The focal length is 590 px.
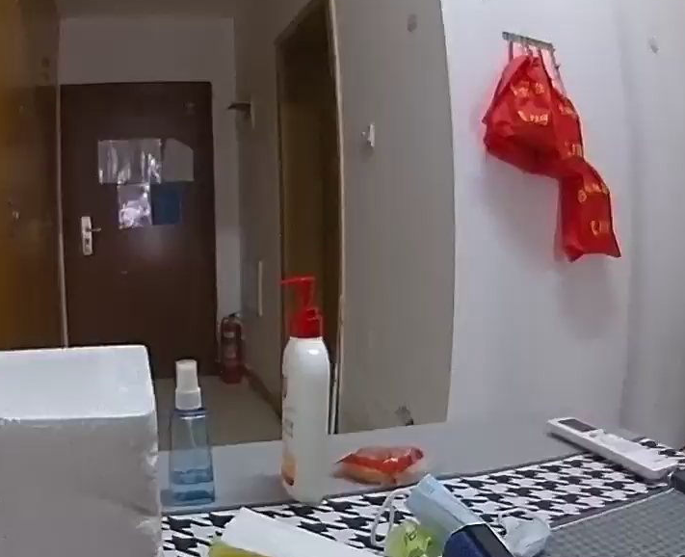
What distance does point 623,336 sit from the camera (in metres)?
1.884

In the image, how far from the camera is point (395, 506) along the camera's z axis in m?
0.503

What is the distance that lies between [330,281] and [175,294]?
1598 millimetres

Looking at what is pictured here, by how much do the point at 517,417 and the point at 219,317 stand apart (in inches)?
135.41

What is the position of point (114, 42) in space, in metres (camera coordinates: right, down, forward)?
(-1.477, -1.682, 3.671)

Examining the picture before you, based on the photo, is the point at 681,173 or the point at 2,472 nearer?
the point at 2,472

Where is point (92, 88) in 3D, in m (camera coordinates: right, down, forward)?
(-1.613, -1.341, 3.630)

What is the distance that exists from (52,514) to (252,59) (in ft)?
11.860

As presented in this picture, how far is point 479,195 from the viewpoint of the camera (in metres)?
1.627

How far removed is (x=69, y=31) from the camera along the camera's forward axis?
11.642ft

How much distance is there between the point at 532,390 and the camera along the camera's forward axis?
5.721 ft

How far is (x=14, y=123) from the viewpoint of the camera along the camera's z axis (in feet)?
6.460

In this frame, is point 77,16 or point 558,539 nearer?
point 558,539

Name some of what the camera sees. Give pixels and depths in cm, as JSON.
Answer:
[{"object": "white pump bottle", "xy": [303, 399], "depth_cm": 49.9}, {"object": "white sponge sheet", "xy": [306, 553], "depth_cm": 32.9}, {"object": "red packet", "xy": [379, 464], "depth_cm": 55.6}, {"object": "blue face mask", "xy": [441, 505], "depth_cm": 37.9}, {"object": "blue spray bottle", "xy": [191, 447], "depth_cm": 49.0}]

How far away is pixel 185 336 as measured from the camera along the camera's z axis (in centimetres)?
395.2

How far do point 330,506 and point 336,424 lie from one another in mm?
1961

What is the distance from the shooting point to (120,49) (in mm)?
3691

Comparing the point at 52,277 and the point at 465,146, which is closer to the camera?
the point at 465,146
